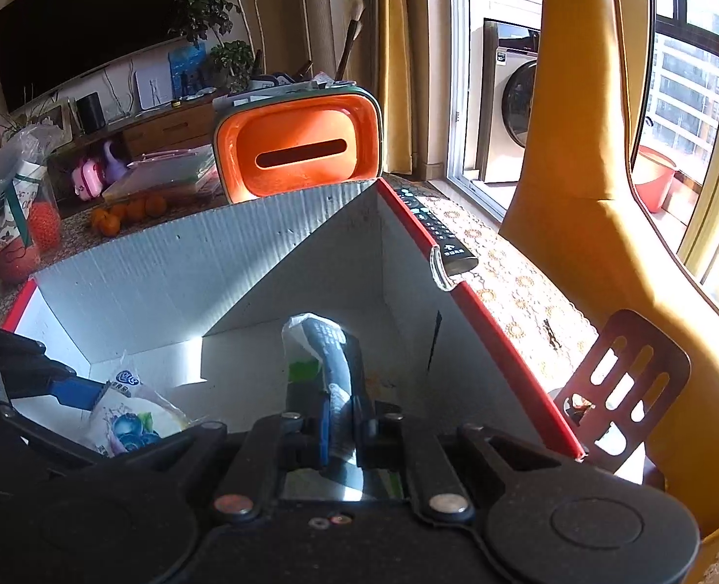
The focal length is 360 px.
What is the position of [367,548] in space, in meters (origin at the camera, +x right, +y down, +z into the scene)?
(0.002, 0.038, 0.045)

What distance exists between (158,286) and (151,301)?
16mm

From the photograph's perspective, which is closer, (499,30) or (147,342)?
(147,342)

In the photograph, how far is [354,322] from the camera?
0.291m

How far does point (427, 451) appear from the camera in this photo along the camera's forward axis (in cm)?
7.4

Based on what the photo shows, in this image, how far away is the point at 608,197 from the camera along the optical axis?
407 millimetres

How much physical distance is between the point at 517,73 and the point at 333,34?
32.76 inches

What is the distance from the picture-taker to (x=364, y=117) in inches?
14.81

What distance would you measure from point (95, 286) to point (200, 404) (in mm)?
122

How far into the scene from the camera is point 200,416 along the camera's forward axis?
227 millimetres

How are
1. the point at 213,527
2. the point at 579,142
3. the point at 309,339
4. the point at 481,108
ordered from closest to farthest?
the point at 213,527 < the point at 309,339 < the point at 579,142 < the point at 481,108

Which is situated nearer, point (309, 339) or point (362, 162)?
point (309, 339)

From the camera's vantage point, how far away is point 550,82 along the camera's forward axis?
40.8 centimetres

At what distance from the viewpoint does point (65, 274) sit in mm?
206

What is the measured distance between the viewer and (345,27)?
1.284m

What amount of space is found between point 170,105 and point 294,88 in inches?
60.98

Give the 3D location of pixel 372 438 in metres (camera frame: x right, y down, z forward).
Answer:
(0.004, 0.040, 0.094)

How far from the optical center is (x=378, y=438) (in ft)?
0.307

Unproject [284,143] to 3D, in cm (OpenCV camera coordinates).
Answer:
(-8.0, -16.4, 37.0)

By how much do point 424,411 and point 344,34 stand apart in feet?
5.309

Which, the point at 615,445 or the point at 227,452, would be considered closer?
the point at 227,452

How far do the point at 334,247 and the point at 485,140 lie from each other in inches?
61.66

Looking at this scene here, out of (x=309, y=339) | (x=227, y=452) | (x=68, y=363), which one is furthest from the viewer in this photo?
(x=68, y=363)
